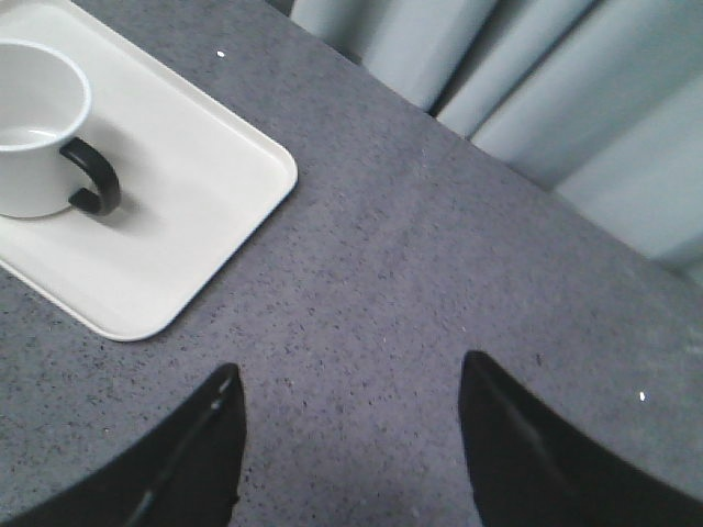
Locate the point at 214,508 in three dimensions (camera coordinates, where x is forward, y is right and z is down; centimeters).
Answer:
(8.9, -2.2, 4.2)

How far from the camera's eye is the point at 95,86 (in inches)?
18.32

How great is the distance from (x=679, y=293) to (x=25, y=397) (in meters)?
0.592

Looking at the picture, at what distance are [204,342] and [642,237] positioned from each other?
458 mm

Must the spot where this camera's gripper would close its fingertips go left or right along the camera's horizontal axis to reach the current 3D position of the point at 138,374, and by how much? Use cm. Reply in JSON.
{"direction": "left", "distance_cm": 14.3}

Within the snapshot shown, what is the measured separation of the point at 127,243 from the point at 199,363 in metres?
0.107

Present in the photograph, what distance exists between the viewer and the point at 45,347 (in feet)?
1.162

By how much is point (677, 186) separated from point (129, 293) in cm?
49.4

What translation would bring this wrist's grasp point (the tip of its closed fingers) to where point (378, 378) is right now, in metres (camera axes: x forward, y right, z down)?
(0.300, 0.020, 0.066)

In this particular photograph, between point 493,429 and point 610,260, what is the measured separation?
529 millimetres

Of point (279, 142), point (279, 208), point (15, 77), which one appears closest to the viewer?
point (15, 77)

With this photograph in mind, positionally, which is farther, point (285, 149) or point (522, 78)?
point (522, 78)

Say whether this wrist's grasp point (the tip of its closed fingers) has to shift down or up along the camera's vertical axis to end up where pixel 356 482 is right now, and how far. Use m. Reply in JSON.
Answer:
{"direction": "down", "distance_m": 0.127}

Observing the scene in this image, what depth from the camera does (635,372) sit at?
0.497m

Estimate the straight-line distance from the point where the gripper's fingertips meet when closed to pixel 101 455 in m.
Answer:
0.283

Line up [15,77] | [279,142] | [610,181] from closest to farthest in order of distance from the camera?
[15,77] < [279,142] < [610,181]

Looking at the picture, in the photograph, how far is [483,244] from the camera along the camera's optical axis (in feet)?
1.701

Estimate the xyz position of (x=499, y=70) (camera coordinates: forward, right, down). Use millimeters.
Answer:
(509, 141, -169)

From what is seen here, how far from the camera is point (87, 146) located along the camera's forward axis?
34.9cm

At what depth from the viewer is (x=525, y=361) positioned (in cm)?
46.5

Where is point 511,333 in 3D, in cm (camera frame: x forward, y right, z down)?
(47.6, 14.3, 7.2)

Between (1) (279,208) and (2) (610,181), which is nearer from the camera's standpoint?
(1) (279,208)

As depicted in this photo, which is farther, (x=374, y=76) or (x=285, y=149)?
(x=374, y=76)

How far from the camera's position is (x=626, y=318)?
0.528 m

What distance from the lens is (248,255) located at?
43.3 centimetres

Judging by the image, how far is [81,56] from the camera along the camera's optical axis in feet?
1.560

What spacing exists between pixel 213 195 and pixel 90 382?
171mm
